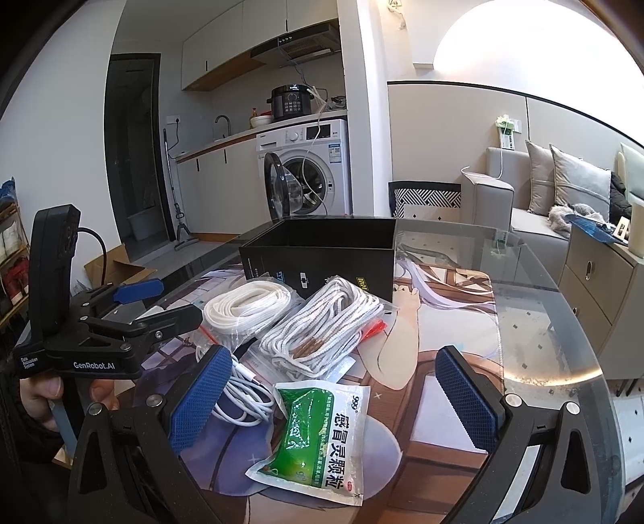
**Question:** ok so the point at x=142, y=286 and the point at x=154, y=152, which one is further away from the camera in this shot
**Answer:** the point at x=154, y=152

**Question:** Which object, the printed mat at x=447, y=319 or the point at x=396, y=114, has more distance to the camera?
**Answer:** the point at x=396, y=114

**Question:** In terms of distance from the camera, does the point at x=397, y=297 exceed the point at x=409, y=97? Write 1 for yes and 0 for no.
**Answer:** 0

